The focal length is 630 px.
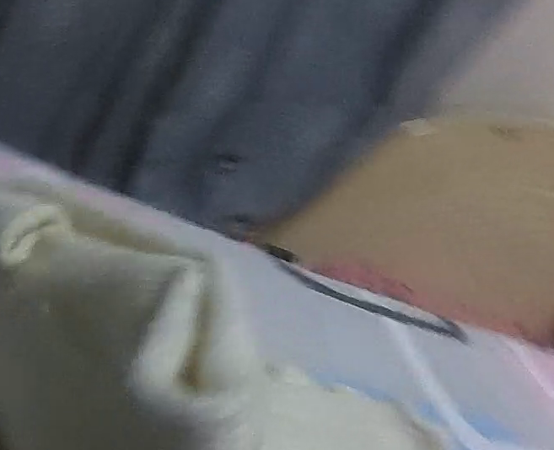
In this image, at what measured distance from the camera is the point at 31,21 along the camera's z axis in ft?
3.68

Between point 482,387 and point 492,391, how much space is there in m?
0.01

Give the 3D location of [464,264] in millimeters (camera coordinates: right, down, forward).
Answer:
(531, 104, 1727)

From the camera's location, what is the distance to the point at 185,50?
49.90 inches

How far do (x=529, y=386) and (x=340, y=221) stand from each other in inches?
39.81

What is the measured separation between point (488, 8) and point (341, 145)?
482 mm

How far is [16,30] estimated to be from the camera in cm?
111.6

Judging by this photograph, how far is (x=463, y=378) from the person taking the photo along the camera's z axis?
497 mm

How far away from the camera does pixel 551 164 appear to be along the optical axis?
1.66 metres

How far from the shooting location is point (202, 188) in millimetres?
1343

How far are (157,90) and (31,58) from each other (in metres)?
0.27

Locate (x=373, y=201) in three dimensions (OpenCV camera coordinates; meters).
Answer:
(0.243, -0.060, 1.571)

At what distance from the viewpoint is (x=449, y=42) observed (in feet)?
4.42

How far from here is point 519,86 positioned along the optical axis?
154.6cm

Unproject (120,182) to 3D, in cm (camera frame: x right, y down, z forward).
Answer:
(-33.3, -9.3, 131.7)

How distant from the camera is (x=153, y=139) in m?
1.28

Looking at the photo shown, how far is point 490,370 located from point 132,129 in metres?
0.95
